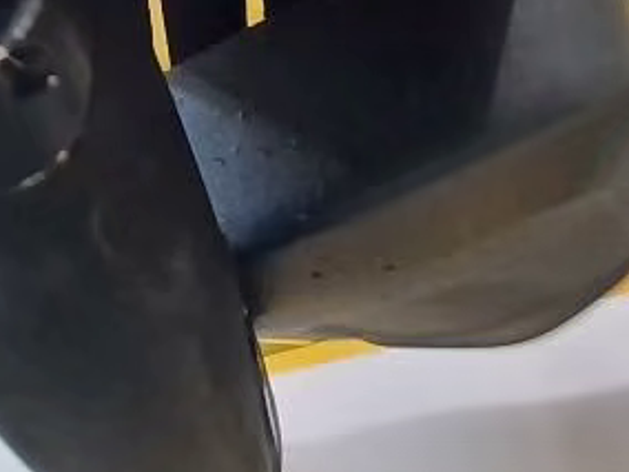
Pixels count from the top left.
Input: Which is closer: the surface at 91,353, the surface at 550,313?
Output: surface at 91,353
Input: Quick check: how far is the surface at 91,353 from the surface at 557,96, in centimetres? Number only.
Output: 5.6
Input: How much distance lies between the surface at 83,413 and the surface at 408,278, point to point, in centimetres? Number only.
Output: 4.2
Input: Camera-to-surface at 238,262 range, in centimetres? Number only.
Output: 8.1
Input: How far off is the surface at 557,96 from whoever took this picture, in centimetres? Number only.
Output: 7.4
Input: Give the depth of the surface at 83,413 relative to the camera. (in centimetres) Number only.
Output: 7.3
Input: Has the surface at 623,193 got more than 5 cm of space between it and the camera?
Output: Yes.
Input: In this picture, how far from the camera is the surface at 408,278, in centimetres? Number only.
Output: 8.5
